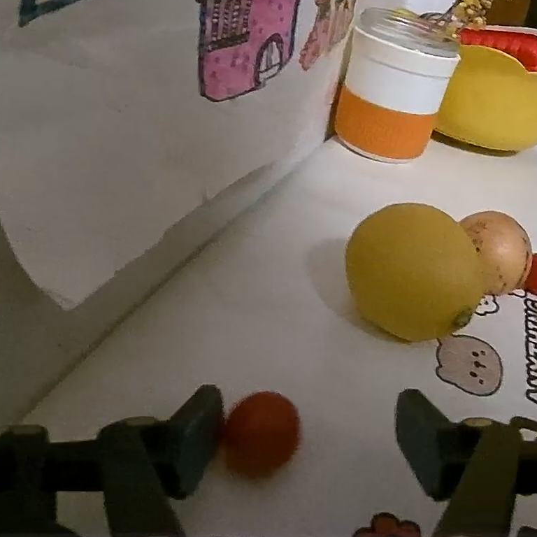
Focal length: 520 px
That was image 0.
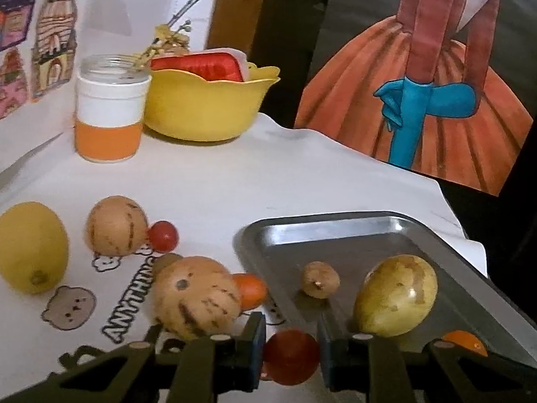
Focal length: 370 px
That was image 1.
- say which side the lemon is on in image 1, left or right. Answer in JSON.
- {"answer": "left"}
